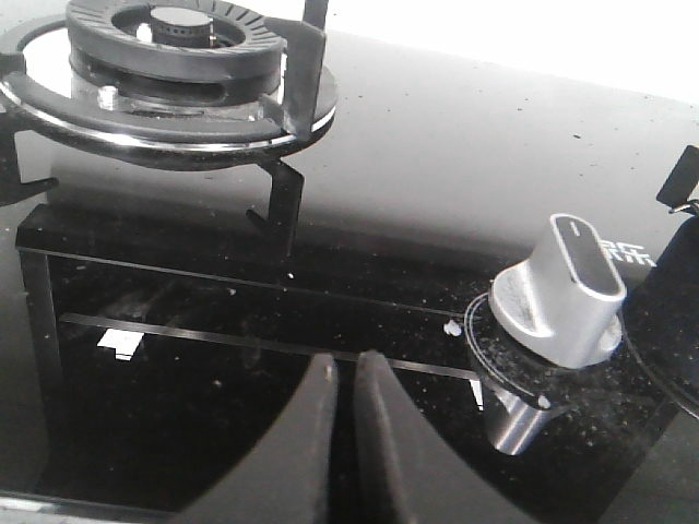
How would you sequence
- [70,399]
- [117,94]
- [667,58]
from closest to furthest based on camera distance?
1. [70,399]
2. [117,94]
3. [667,58]

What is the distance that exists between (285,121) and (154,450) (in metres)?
0.165

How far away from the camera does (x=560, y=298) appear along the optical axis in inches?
6.40

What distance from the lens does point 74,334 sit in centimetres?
15.6

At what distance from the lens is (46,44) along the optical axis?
298 millimetres

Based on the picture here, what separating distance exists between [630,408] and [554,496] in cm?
4.8

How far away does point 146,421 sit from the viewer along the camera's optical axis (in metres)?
0.137

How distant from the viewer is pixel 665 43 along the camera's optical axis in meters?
0.563

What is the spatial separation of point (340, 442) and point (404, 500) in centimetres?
5.0

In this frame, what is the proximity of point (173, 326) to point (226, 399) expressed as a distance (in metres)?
0.032

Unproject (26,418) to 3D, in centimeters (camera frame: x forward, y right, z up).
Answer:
(13.2, -7.8, -4.3)

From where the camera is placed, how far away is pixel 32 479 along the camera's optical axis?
0.395 feet

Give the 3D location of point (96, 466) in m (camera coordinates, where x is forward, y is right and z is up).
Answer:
(0.126, -0.059, -0.052)

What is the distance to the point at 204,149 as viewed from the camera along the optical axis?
0.805 feet

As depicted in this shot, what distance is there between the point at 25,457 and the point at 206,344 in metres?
0.052

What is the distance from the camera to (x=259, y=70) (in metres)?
0.281

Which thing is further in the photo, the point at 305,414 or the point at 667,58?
the point at 667,58

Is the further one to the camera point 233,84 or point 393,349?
point 233,84

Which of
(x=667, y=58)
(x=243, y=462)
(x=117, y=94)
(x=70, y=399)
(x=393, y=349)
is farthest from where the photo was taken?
(x=667, y=58)

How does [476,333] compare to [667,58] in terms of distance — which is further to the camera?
[667,58]

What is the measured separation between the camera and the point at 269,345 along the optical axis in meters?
0.166

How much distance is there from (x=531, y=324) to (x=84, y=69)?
0.792ft

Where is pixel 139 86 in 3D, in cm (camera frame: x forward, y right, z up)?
(26.3, -10.2, 7.4)
